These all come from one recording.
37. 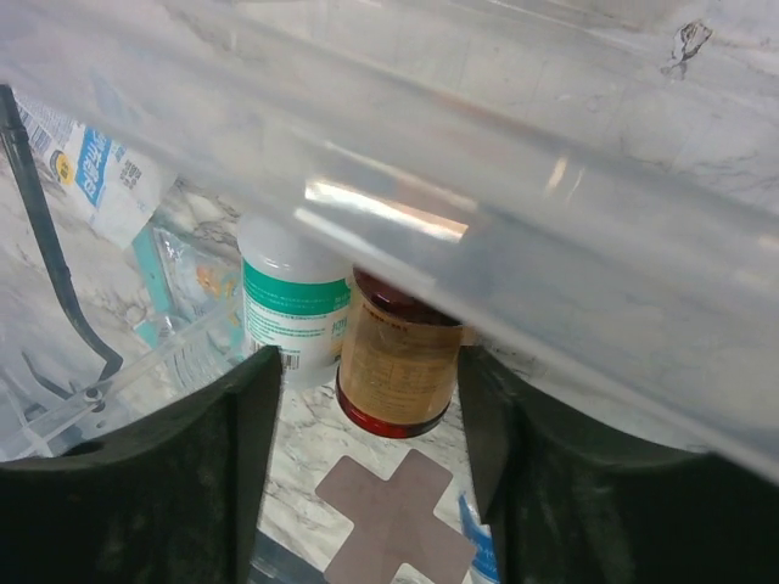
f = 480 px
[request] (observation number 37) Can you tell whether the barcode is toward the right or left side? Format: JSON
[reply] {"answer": "left"}
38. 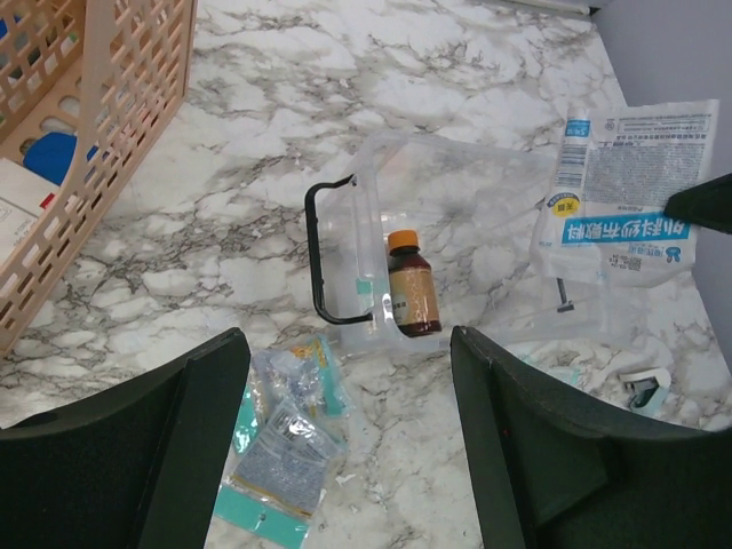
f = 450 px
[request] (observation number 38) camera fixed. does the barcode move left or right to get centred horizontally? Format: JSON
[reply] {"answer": "left"}
